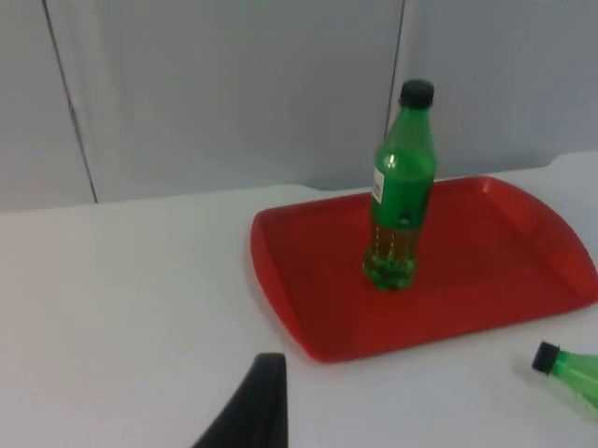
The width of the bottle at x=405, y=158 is 55 millimetres.
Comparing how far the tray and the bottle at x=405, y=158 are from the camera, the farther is the tray.
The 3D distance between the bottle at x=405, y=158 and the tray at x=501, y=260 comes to 237 millimetres.
